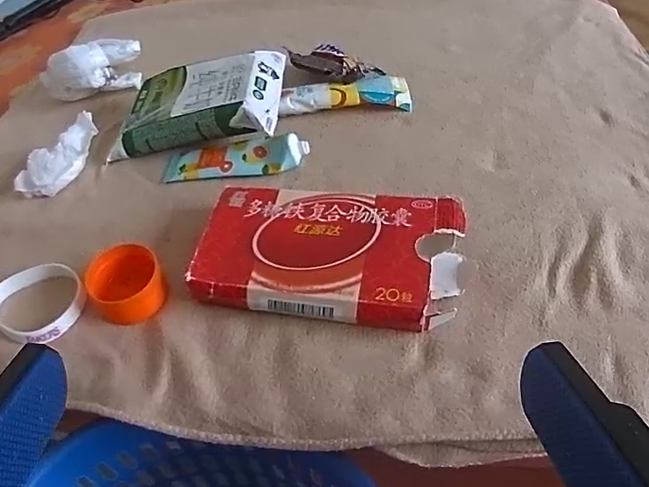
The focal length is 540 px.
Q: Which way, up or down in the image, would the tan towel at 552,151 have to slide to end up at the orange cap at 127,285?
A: Down
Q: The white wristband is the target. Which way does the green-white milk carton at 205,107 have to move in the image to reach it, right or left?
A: Left
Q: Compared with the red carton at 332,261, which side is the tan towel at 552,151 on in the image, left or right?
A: Right
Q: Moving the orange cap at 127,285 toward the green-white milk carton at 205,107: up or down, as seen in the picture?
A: Up
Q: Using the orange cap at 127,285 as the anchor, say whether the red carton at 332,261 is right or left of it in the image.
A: Right
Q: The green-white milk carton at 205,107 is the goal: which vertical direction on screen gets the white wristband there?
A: Up
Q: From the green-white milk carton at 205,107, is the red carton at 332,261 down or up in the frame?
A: Down
